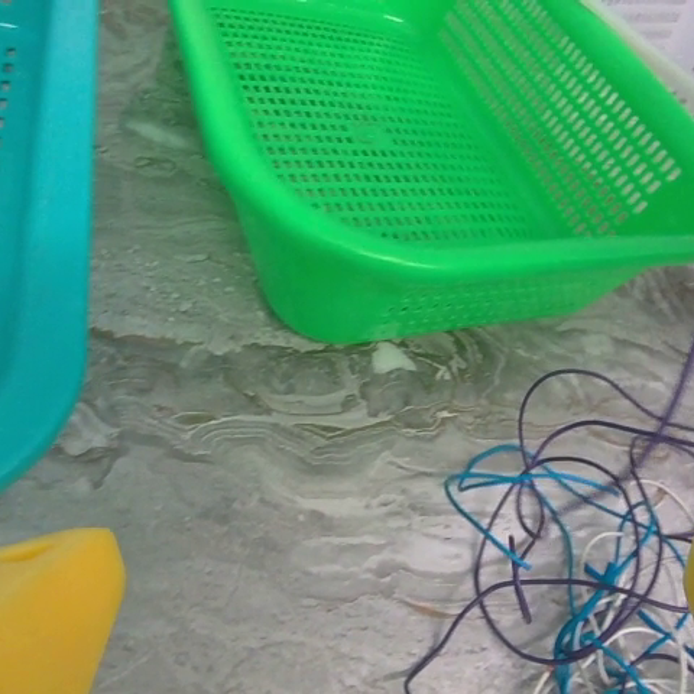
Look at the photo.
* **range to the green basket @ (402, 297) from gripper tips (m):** 0.14
